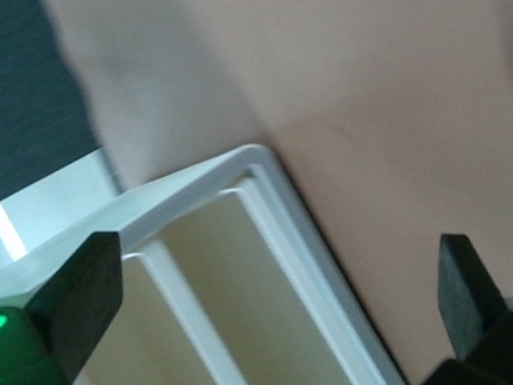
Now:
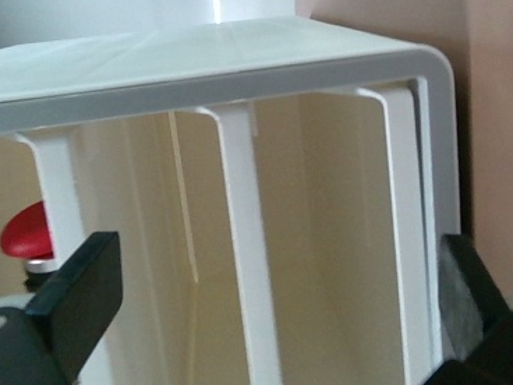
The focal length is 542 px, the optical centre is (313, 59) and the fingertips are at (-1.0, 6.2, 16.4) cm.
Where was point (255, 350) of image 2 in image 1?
out of view
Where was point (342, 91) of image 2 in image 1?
[208, 200]
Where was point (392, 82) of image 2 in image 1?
[235, 178]
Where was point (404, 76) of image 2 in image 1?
[241, 169]
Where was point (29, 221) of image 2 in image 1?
out of view
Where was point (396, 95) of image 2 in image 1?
[244, 183]
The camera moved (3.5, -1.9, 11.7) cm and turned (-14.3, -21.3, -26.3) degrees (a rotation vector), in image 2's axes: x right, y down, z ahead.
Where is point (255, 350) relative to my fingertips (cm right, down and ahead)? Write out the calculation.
Match in image 1: out of view, so can't triangulate
Depth ≈ 21.7 cm
Right of the camera ≈ -2.3 cm
Down from the camera ≈ 11.8 cm
Offset = (right, down, depth) - fingertips = (-2.3, 11.8, 21.7) - (-1.0, 6.2, 16.4) = (-1.3, 5.6, 5.3) cm
If I closed now, would that point be between the fingertips? no
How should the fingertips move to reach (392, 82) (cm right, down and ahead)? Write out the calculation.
Match in image 1: (235, 178)
Lens distortion: small
Corrected for the turn = (235, 178) rotated by (14.3, 21.3, 26.3) degrees = (419, 44)
Disparity in y = 44 - 82 = -38 px
Pixels from centre = 44 - 59 = -15 px
Depth = (focal length × move down - pixels from centre × move ahead) / disparity = (542 × (-1.9) - (-15) × 11.7) / (-38) = (-1029.8 - (-175.5)) / (-38) = -854.3 / (-38) = 22.5 cm
Right of the camera = (x - centre x) × depth / focal length = (392 - 313) × 22.5 / 542 = 3.3 cm
Down from the camera = (y - centre y) × depth / focal length = (82 - 59) × 22.5 / 542 = 1.0 cm
Offset = (right, down, depth) - fingertips = (3.3, 1.0, 22.5) - (-1.0, 6.2, 16.4) = (4.3, -5.2, 6.1) cm
If I closed now, would that point be between the fingertips? no
